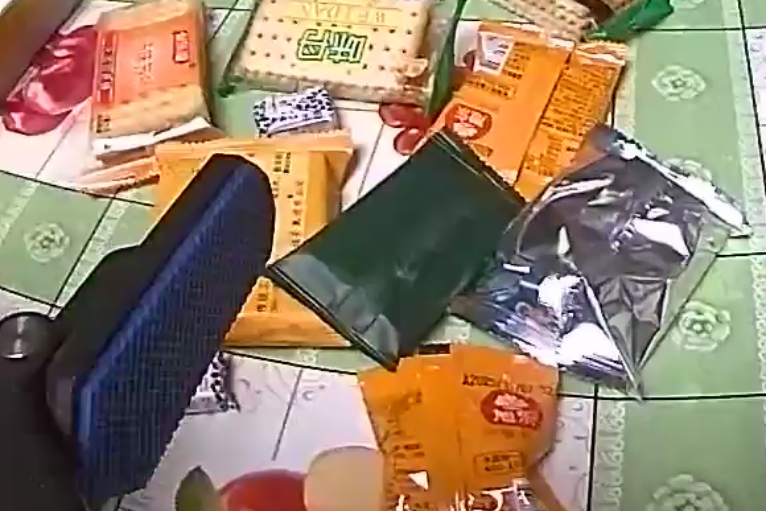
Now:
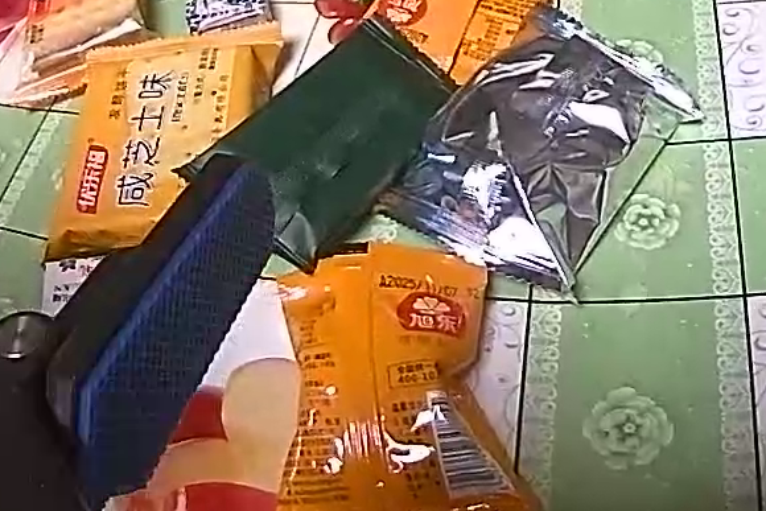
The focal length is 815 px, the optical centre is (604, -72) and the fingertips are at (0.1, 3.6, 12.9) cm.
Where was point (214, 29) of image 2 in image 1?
[284, 133]
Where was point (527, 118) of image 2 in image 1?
[595, 233]
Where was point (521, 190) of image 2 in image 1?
[593, 299]
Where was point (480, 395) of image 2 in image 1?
[552, 481]
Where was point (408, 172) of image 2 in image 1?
[482, 278]
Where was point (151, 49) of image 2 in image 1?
[221, 148]
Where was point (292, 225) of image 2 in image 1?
[375, 325]
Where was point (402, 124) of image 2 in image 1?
[474, 234]
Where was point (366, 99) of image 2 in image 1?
[440, 209]
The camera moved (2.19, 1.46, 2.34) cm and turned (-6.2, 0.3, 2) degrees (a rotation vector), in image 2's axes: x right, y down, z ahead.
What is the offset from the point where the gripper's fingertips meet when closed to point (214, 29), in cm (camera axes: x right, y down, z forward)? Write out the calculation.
Same point in image 1: (284, 133)
Lens distortion: too large to triangulate
Depth ≈ 28.8 cm
Right of the camera ≈ -15.1 cm
Down from the camera ≈ 3.9 cm
Offset = (right, down, depth) − fingertips = (-15.1, 3.9, 28.8) − (0.1, 3.6, 12.9) = (-15.2, 0.3, 15.9) cm
If I closed now, would that point be between the fingertips? no
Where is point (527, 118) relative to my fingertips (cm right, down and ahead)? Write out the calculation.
Same point in image 1: (595, 233)
Lens distortion: small
Without the rotation = (595, 233) rotated by (6.2, -0.3, -2) degrees = (600, 136)
Parallax in x = 600 − 527 = 73 px
Pixels from centre = 600 − 604 = -4 px
Depth = (focal length × move right − pixels from centre × move ahead) ÷ parallax = (815 × 2.19 − (-4) × 2.34) ÷ 73 = (1784.85 − (-9.36)) ÷ 73 = 1794.21 ÷ 73 = 24.6 cm
Right of the camera = (x − centre x) × depth ÷ focal length = (527 − 604) × 24.6 ÷ 815 = -2.3 cm
Down from the camera = (y − centre y) × depth ÷ focal length = (118 − (-72)) × 24.6 ÷ 815 = 5.7 cm
Offset = (right, down, depth) − fingertips = (-2.3, 5.7, 24.6) − (0.1, 3.6, 12.9) = (-2.4, 2.1, 11.7) cm
If I closed now, would that point be between the fingertips? no
